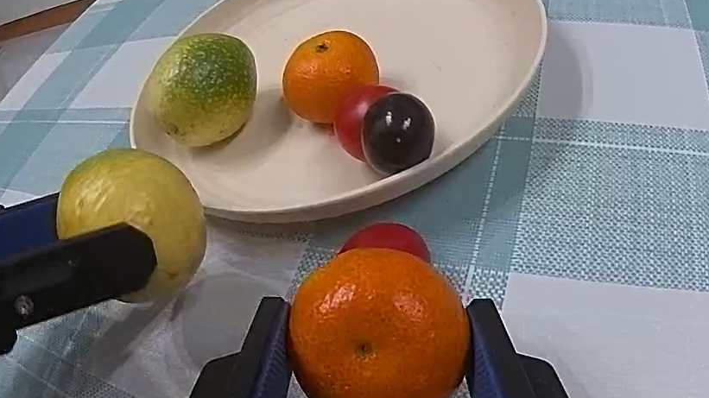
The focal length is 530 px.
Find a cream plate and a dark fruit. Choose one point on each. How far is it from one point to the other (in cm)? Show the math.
Cream plate: pixel (454, 24), depth ≈ 25.3 cm
Dark fruit: pixel (396, 129), depth ≈ 16.5 cm
Offset in the image plane ≈ 7.1 cm
Depth offset = 25.3 − 16.5 = 8.8 cm
Straight-line distance = √(offset in the image plane² + depth offset²) = √(7.1² + 8.8²) = 11.3 cm
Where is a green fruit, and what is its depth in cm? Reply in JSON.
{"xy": [200, 86], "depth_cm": 20.8}
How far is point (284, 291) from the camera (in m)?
0.183
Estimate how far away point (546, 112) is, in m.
0.209
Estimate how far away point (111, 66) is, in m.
0.344
